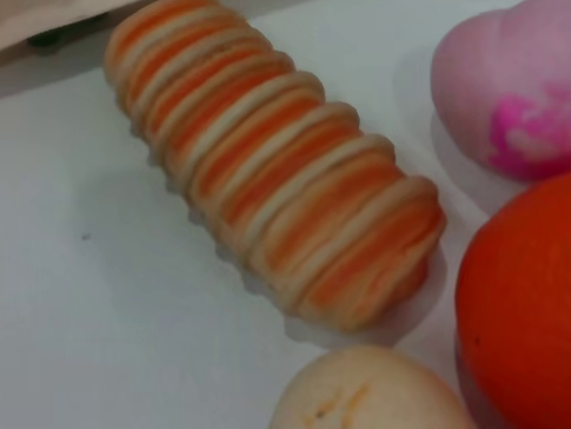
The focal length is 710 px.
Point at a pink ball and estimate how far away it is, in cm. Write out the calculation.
Position in the image: (506, 68)
Edge pixels: (506, 10), (506, 175)
Size in pixels = 175 − 10 = 165 px
Actual size ≈ 5.4 cm
Depth = focal length × actual size ÷ size in pixels = 710 × 5.4 ÷ 165 = 23.2 cm
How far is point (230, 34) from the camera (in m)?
0.260
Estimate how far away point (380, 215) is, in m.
0.217
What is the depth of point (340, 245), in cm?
21.4
